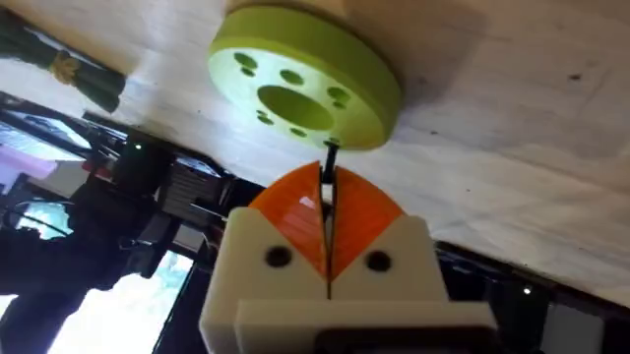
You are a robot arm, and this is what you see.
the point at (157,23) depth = 18.1 cm
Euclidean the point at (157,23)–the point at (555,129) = 18.7 cm
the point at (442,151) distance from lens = 19.5 cm
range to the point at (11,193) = 209.9 cm
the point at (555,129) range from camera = 13.9 cm
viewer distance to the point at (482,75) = 12.7 cm
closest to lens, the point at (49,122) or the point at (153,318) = The point at (49,122)
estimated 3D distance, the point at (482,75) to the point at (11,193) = 271.3 cm
